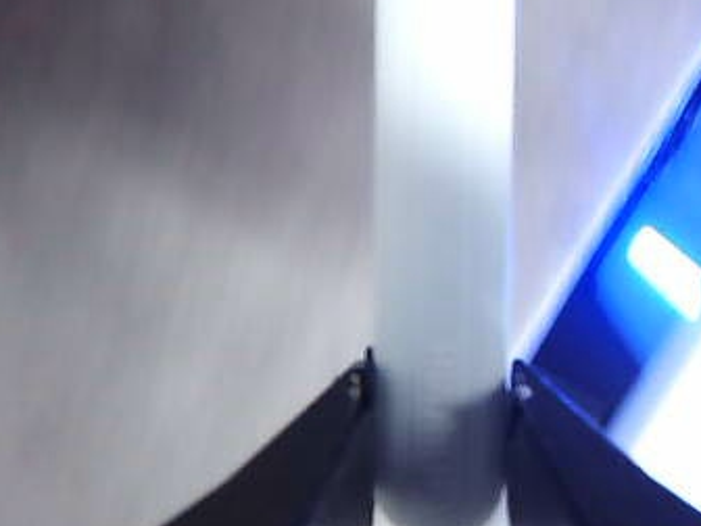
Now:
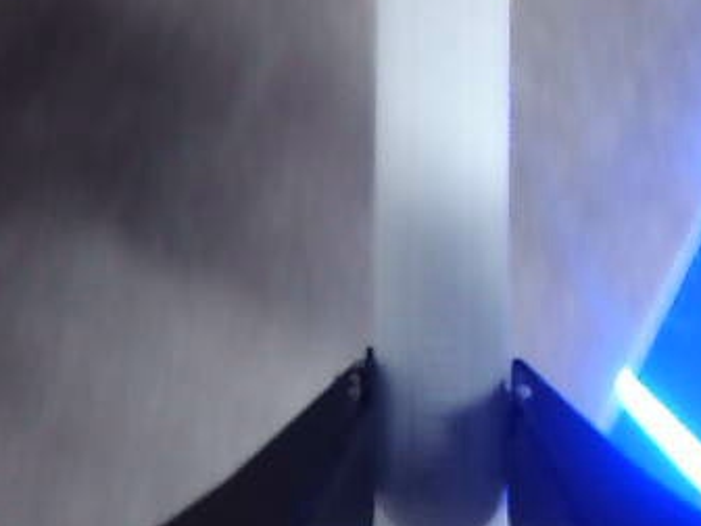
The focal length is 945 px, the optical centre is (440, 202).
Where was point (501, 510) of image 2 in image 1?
moved
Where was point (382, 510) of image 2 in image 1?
moved
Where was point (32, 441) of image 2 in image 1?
[73, 190]
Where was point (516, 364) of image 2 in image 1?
on the gripper
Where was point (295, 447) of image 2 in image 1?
on the gripper
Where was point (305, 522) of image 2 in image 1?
on the gripper
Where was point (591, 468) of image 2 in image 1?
on the gripper
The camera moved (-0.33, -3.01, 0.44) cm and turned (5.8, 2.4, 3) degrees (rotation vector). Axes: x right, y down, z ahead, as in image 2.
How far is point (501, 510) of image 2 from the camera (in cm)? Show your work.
Same point in image 1: it moved, so can't triangulate
Estimated depth ≈ 12.1 cm
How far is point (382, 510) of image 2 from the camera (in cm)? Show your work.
Same point in image 1: it moved, so can't triangulate
Estimated depth ≈ 11.9 cm
